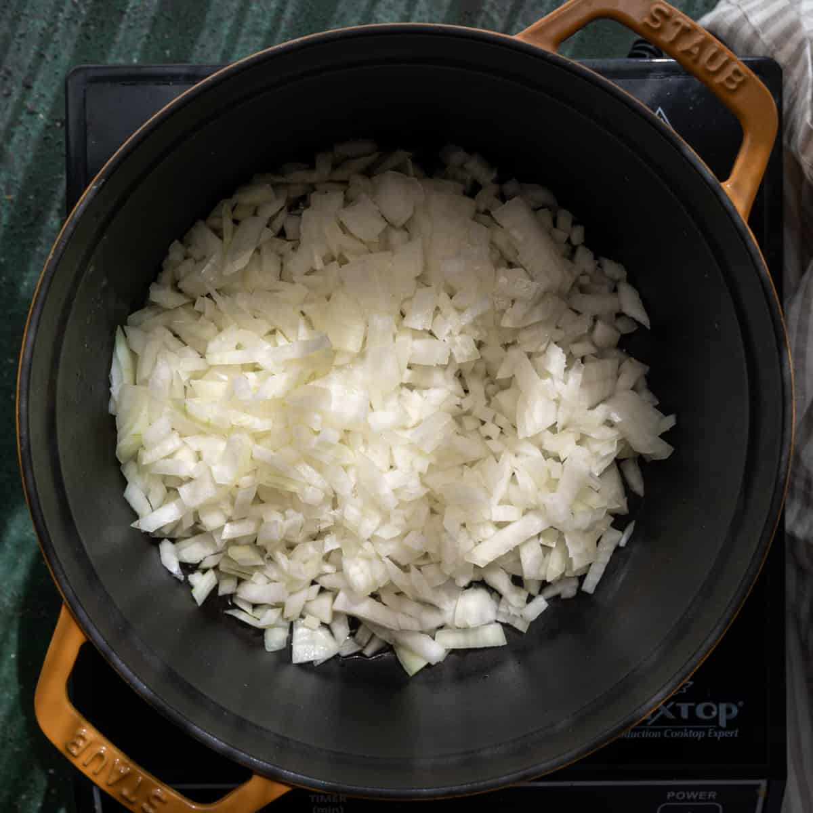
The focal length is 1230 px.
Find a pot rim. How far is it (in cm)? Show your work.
Pixel: (56, 261)
Opposite edges: (68, 603), (727, 199)
Apparent size = √((727 - 68)² + (603 - 199)²) = 773 px
True size ≈ 25.7 cm
Depth = focal length · true size / apparent size = 1230 · 25.7 / 773 = 40.9 cm
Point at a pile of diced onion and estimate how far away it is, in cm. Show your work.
Pixel: (383, 405)
Opposite edges: (118, 417), (651, 393)
Apparent size = √((651 - 118)² + (417 - 393)²) = 534 px
True size ≈ 20.8 cm
Depth = focal length · true size / apparent size = 1230 · 20.8 / 534 = 47.9 cm
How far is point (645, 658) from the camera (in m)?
0.45
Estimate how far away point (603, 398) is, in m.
0.49
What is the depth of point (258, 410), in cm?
47.0
